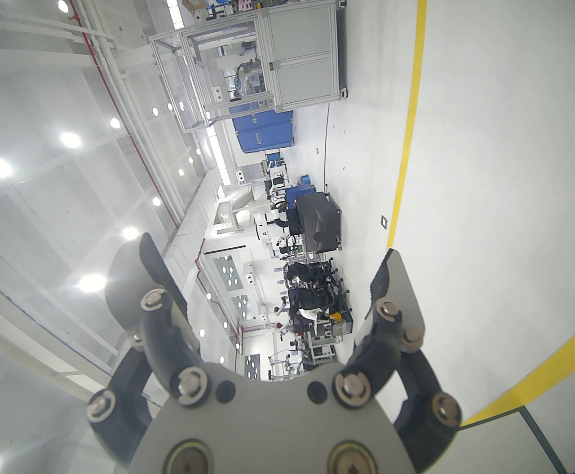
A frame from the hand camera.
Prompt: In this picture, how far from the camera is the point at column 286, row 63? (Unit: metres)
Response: Roughly 1.785 m

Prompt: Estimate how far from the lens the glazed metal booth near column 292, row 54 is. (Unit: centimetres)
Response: Roughly 176.5 cm

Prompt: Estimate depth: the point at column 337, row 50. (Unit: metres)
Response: Roughly 1.777 m

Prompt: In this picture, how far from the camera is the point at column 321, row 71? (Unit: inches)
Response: Roughly 74.1 in

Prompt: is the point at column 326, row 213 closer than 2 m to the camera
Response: No

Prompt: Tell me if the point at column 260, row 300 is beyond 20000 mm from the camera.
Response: No

